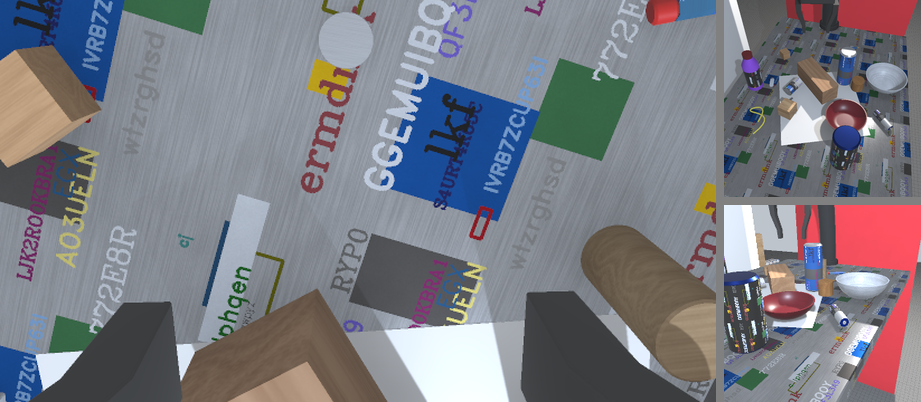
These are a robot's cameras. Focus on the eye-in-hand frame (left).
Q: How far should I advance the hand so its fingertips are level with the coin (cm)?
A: approximately 13.7 centimeters
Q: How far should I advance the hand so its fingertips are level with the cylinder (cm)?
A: approximately 7.0 centimeters
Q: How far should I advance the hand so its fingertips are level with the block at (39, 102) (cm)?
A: approximately 11.1 centimeters
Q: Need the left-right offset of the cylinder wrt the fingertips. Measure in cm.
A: right 9.7 centimeters
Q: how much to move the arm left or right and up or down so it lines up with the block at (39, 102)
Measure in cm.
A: left 10.5 centimeters, up 3.2 centimeters
